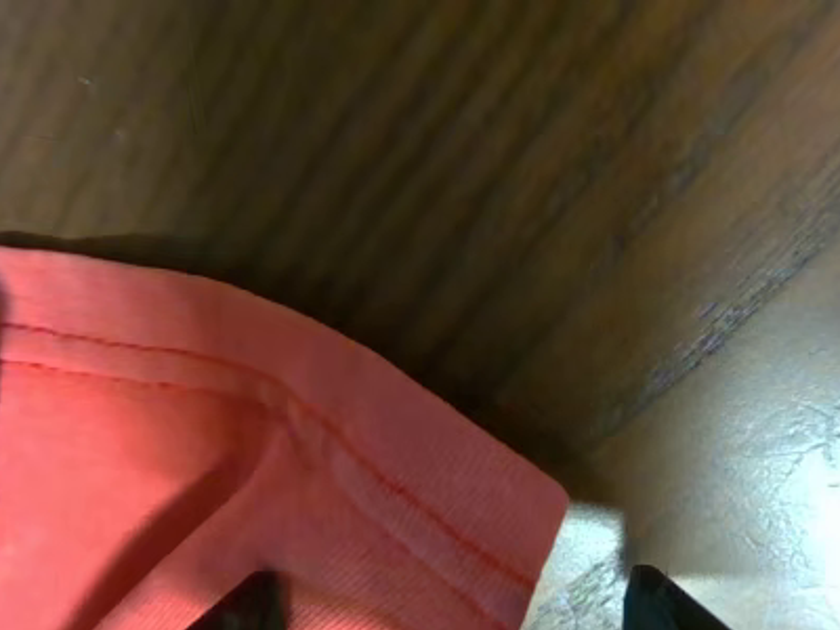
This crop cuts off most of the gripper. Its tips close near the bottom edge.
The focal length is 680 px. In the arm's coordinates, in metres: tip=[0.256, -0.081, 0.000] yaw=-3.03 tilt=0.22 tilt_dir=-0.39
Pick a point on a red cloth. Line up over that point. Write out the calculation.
Red cloth: at (93, 437)
Spot straight below the gripper: (447, 624)
Error right in the image ≈ -0.059 m
Error up in the image ≈ 0.019 m
Image right, in the arm's axes = (cos(yaw), sin(yaw)) = (cos(-3.03), sin(-3.03)) = (-0.994, -0.111)
Image up, in the arm's axes = (-sin(yaw), cos(yaw)) = (0.111, -0.994)
Move = error right × image right + error up × image up = -0.059 × (-0.994, -0.111) + 0.019 × (0.111, -0.994) = (0.061, -0.012) m
Goal = tip + move = (0.256, -0.081) + (0.061, -0.012) = (0.317, -0.093) m
Length of the move = √(0.061² + (-0.012)²) = 0.062 m
Lined up already (within 0.02 m)? 0.062 ≥ 0.02, so no
